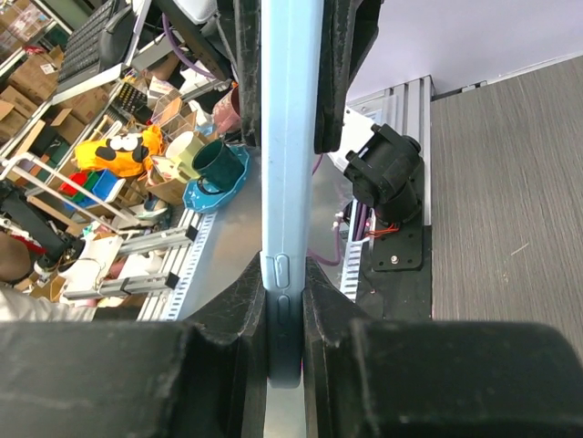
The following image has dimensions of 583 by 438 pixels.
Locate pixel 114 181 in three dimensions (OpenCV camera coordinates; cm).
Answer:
(-133.8, -28.1, 265.9)

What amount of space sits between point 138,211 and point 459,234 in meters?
2.616

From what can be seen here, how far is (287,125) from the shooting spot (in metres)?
0.082

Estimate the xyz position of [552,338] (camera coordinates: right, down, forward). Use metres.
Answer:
(0.025, 0.011, 0.033)

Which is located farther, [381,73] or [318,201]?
[381,73]

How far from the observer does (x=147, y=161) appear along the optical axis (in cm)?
259.2

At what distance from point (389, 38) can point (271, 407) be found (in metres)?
0.630

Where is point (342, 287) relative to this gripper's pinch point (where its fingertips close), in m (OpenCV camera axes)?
(0.075, 0.082, 0.365)

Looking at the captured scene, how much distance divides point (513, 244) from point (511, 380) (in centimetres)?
46.1

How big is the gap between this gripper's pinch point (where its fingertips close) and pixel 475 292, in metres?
0.349

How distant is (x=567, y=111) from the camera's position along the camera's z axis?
1.578 feet

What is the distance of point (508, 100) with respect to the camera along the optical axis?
545 mm

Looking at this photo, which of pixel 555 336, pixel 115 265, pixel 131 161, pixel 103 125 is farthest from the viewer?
pixel 103 125

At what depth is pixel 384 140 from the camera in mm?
426

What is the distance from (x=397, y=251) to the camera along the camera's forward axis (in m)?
0.492

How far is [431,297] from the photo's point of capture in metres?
0.439

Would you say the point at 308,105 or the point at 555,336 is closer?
the point at 555,336

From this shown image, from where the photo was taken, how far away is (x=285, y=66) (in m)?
0.076

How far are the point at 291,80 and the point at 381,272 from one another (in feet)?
1.466

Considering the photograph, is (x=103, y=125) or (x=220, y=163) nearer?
(x=220, y=163)

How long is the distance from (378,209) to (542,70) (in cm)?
34.7

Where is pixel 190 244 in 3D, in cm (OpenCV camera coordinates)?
(-22.6, 5.6, 79.0)

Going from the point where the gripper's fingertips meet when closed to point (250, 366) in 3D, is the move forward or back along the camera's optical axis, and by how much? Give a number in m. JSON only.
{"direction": "back", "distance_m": 0.079}

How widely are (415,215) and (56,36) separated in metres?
4.541

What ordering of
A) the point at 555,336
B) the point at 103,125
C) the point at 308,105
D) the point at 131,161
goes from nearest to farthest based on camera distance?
1. the point at 555,336
2. the point at 308,105
3. the point at 131,161
4. the point at 103,125

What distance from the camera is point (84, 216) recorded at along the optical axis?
286.0 centimetres

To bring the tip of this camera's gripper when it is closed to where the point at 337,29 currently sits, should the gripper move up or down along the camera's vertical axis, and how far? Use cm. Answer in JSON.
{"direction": "up", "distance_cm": 6.6}
